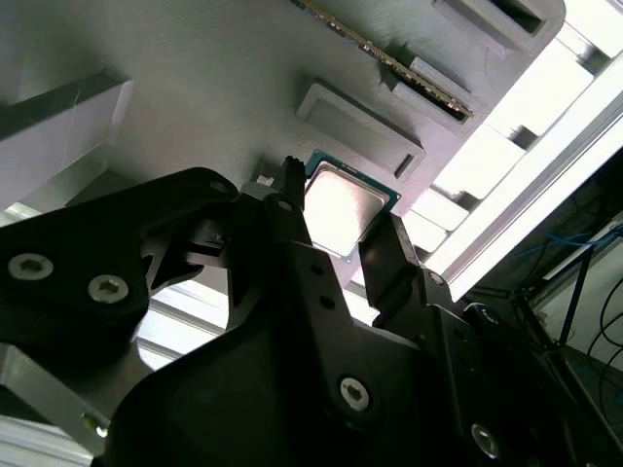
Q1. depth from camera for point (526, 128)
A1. Looks like 18.1 centimeters.

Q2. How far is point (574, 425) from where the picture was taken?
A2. I'd say 8.5 centimeters.

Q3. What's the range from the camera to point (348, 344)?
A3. Somewhere near 7.4 centimeters.

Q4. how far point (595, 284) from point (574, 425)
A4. 131.7 centimeters or so.

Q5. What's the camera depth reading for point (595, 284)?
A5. Looks like 113.4 centimeters.

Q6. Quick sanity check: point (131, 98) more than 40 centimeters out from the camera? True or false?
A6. false

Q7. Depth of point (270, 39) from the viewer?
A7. Maybe 15.7 centimeters.

